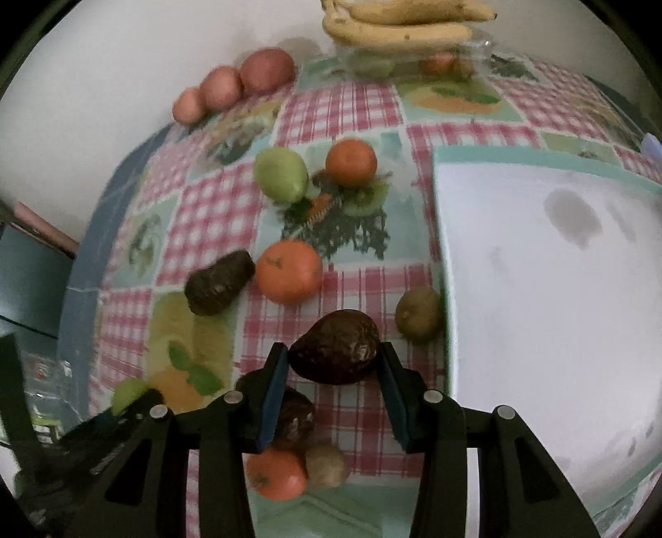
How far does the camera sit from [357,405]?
0.13 metres

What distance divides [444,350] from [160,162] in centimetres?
46.1

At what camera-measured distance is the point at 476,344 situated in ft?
0.39

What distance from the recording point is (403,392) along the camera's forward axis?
3.08 inches

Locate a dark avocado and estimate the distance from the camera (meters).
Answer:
(335, 346), 0.098 meters

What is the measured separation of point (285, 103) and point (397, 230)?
9.05 inches

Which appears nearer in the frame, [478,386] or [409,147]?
[478,386]

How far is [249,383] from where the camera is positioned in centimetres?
8.3

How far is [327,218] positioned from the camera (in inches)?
6.90

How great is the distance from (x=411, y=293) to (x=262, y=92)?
0.35 metres

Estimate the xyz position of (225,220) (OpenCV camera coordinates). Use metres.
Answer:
(-0.093, -0.057, 0.209)

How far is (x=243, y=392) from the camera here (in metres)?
0.08

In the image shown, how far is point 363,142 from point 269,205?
0.09 m

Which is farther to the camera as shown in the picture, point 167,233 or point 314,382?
point 167,233

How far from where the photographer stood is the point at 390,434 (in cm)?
11.8

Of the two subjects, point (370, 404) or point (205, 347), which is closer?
point (370, 404)

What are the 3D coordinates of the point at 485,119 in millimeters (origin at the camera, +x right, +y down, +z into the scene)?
(135, -143, 156)

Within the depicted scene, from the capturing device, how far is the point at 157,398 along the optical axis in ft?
0.53
